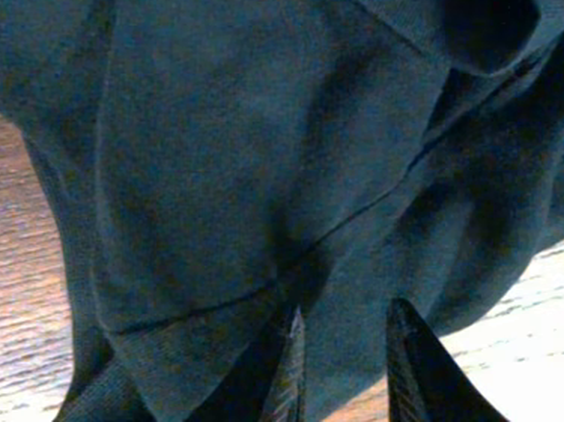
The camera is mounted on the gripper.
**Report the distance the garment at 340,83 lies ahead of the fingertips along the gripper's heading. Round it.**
Approx. 5 cm

